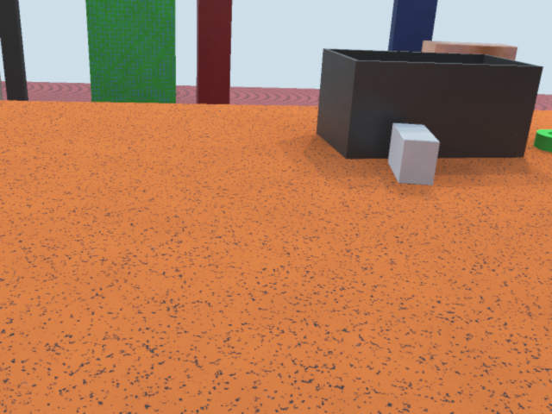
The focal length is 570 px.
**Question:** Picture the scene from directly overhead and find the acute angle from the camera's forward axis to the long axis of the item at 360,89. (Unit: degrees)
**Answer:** 76

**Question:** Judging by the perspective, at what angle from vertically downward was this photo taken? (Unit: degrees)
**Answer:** 69

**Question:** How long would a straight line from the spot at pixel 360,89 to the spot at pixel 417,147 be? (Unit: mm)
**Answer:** 106

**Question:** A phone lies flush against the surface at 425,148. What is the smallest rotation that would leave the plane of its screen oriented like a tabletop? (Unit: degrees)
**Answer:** 90

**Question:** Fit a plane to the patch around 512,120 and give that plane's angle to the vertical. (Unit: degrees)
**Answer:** 0

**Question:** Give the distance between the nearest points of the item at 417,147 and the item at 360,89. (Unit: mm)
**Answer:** 16

